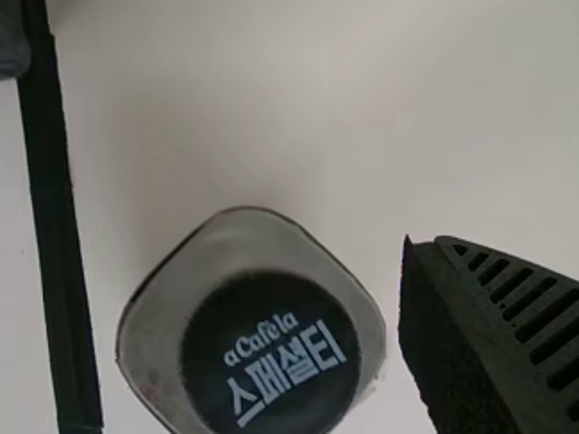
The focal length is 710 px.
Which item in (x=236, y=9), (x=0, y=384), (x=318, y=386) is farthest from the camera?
(x=236, y=9)

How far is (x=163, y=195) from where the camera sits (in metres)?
0.312

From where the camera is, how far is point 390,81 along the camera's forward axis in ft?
1.087

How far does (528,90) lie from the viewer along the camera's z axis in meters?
0.340

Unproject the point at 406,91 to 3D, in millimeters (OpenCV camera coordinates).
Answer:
(53, -58, 332)

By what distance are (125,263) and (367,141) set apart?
0.122 metres

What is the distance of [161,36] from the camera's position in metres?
0.319

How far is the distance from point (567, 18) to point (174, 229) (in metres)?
0.211

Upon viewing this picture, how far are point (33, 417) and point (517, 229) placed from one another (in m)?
0.232

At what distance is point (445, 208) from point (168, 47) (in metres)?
0.146

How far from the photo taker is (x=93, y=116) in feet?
1.021

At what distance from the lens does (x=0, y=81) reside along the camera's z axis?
0.305m

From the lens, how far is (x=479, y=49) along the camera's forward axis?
33.9 centimetres

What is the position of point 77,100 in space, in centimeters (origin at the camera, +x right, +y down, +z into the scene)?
(-9.6, -5.3, 31.1)

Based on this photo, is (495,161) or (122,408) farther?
(495,161)

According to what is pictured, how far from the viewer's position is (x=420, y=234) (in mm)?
326

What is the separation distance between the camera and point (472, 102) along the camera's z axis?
0.336m

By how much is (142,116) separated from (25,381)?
0.128 metres

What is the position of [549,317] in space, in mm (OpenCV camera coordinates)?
(34, 13, 97)

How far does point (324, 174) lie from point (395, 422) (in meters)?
0.115

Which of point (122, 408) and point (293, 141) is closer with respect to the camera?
point (122, 408)

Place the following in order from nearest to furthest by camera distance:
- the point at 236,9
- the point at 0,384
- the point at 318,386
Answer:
the point at 318,386 < the point at 0,384 < the point at 236,9
